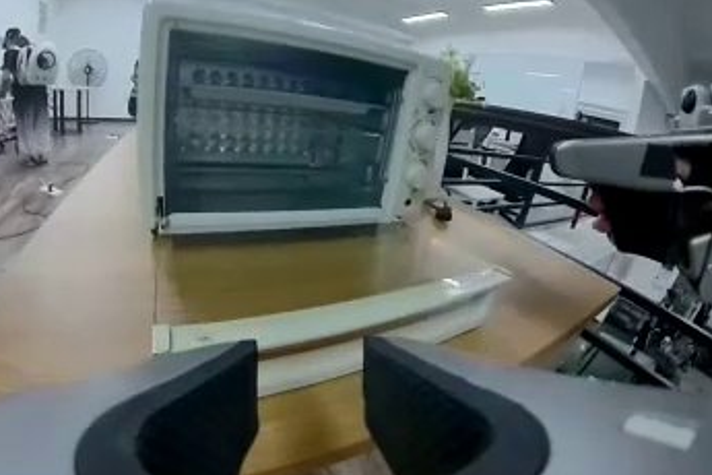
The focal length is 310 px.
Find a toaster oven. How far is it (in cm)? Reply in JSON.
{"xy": [289, 127], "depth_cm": 40.1}
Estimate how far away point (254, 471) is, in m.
0.139
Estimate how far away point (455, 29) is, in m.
5.379
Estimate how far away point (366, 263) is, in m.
0.381
